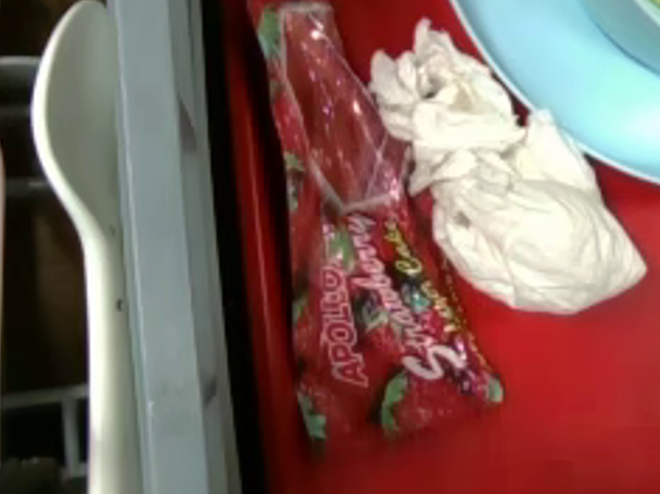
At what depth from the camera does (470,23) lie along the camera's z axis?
257 millimetres

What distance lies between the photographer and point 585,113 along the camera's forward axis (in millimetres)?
268

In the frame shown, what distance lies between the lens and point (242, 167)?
9.72 inches

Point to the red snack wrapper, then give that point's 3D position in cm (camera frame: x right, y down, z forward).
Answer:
(360, 225), at (0.9, -0.6, 25.7)

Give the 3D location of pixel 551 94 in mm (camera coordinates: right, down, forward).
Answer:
(67, -46, 267)

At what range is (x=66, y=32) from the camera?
0.698ft

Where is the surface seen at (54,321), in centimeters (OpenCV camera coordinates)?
(-6.8, 1.8, 25.5)

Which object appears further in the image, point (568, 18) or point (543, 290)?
point (568, 18)

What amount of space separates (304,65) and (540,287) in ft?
0.287

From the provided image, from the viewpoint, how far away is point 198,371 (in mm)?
161

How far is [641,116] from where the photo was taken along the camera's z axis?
10.68 inches

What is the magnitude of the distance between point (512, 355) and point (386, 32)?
10.3 centimetres

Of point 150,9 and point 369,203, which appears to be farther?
point 369,203

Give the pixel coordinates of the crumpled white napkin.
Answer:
[509,197]

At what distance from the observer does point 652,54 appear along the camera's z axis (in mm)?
258

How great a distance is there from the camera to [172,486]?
6.18 inches

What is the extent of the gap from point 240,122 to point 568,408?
0.411ft

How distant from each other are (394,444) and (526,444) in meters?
0.039
